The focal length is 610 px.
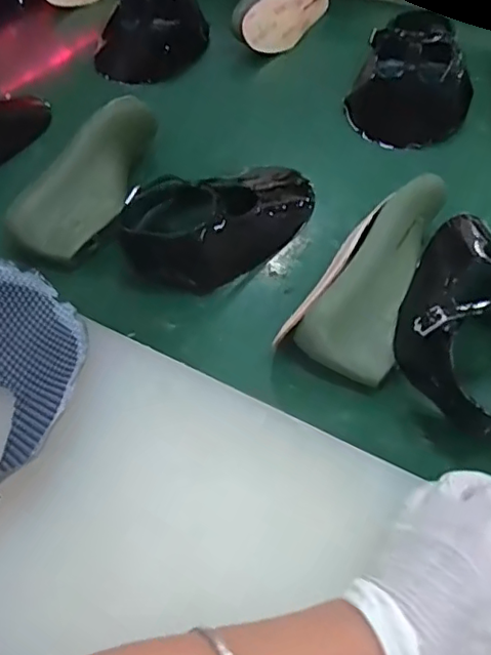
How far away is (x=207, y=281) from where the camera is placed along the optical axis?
58.0 centimetres

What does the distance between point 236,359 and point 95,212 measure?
0.726 feet

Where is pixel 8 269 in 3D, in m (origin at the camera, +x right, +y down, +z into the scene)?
(-0.192, -0.047, 0.487)

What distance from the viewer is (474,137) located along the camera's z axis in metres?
0.74

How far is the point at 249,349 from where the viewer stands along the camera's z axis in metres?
0.55

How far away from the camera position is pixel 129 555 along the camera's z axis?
0.43m

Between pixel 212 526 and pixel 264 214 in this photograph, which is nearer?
pixel 212 526

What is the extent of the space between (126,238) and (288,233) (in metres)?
0.17

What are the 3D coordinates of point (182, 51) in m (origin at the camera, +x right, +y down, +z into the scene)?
(-0.095, -0.421, 0.916)

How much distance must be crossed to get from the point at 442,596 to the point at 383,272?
0.29 meters

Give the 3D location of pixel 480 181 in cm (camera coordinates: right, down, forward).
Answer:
(26.1, -16.2, 68.1)

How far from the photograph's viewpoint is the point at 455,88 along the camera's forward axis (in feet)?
2.52

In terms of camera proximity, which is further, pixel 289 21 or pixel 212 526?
pixel 289 21

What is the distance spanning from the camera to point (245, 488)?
17.38 inches

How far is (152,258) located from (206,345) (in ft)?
0.31

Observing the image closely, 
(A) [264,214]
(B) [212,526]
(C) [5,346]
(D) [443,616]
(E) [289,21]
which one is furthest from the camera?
(E) [289,21]

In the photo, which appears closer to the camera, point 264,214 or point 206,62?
point 264,214

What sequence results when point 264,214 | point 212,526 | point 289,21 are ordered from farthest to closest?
point 289,21, point 264,214, point 212,526

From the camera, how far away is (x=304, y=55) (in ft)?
2.97

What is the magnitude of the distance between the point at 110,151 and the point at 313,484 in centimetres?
40.0

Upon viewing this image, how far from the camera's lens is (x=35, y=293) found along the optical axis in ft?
1.64

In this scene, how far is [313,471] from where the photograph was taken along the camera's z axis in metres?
0.44

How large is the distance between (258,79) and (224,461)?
0.64 metres
